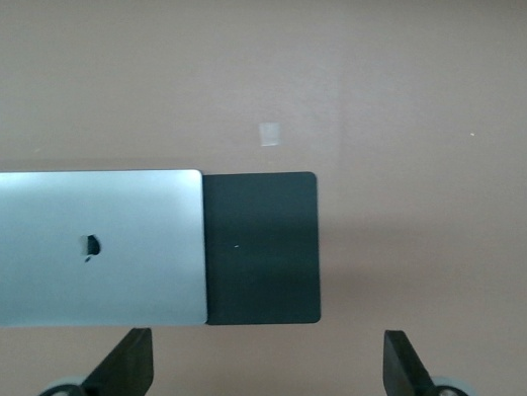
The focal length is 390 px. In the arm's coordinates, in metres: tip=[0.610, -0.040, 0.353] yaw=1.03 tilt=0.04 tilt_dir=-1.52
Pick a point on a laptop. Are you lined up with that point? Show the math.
Laptop: at (86, 247)
Going straight down, the gripper lands at: (295, 207)
Gap right in the image ≈ -0.279 m
Gap up in the image ≈ -0.048 m
Image right, in the arm's axes = (cos(yaw), sin(yaw)) = (cos(1.03), sin(1.03)) = (0.515, 0.857)
Image up, in the arm's axes = (-sin(yaw), cos(yaw)) = (-0.857, 0.515)
Move = gap right × image right + gap up × image up = -0.279 × (0.515, 0.857) + (-0.048) × (-0.857, 0.515) = (-0.103, -0.264) m
Goal = tip + move = (0.610, -0.040) + (-0.103, -0.264) = (0.507, -0.304) m
Distance to move = √((-0.103)² + (-0.264)²) = 0.283 m
Lined up (within 0.02 m)? 0.283 ≥ 0.02, so no
